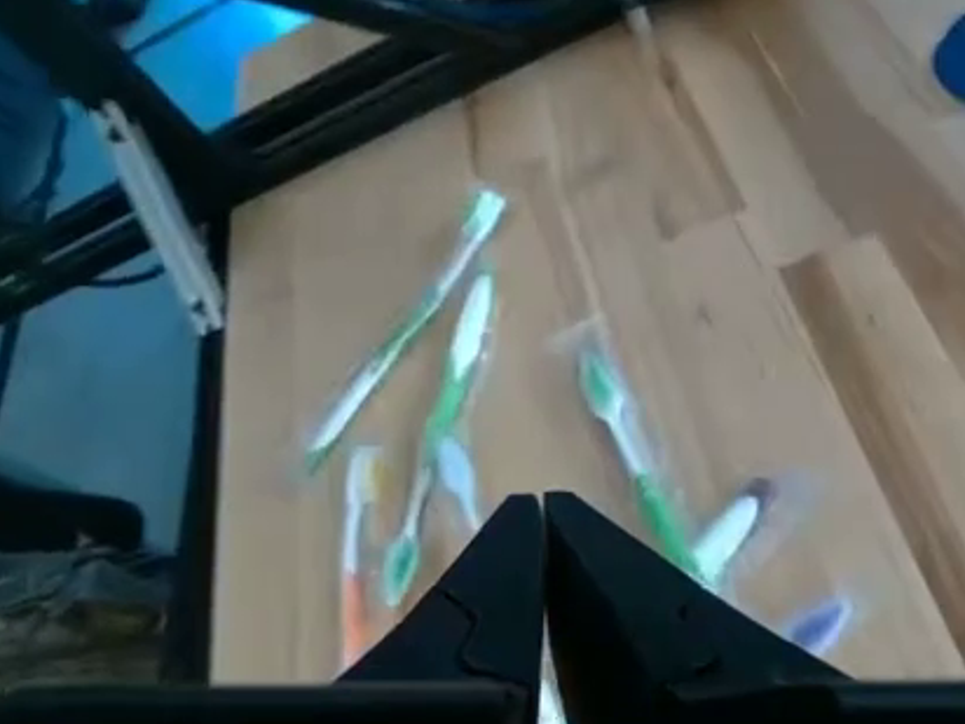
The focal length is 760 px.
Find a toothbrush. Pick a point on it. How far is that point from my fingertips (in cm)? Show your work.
Where the fingertips would meet: at (553, 517), depth ~ 10.9 cm
Toothbrush: at (488, 209), depth ~ 42.6 cm
Forward = object depth - fingertip depth = 42.6 - 10.9 = 31.7 cm
Right of the fingertips ~ -0.6 cm
Down from the fingertips ~ -11.8 cm
Total distance = sqrt(forward**2 + right**2 + down**2) = sqrt(31.7**2 + (-0.6)**2 + (-11.8)**2) = 33.8 cm
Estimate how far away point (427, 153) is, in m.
0.48
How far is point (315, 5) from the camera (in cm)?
43.8
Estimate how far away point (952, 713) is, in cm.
3.5
